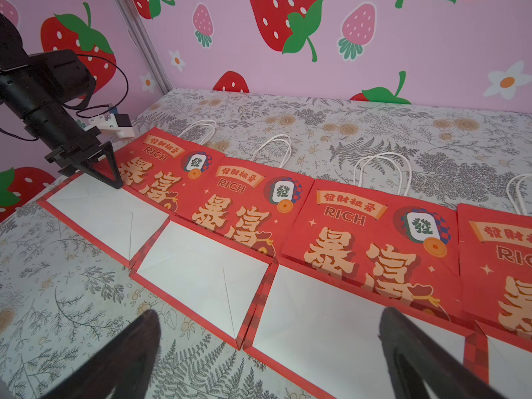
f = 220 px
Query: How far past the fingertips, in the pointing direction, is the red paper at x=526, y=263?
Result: 141 mm
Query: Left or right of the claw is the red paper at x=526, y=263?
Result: right
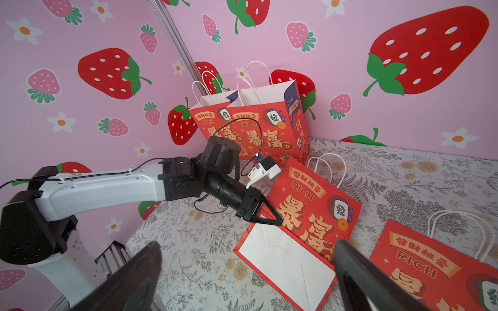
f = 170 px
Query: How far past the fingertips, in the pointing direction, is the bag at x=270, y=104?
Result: 431 mm
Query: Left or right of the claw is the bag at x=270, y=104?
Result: right
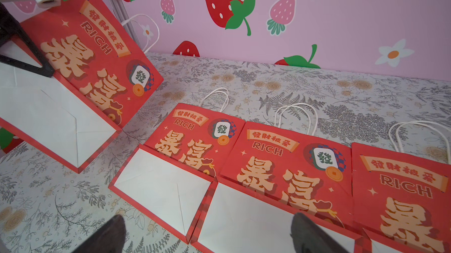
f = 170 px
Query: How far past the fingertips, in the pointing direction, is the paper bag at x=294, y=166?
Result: 190 mm
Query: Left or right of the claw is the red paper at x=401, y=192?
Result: right
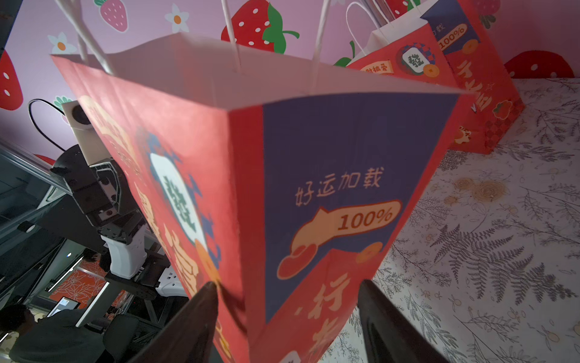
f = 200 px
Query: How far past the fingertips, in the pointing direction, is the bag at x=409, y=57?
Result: 343 mm
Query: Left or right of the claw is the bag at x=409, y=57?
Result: right
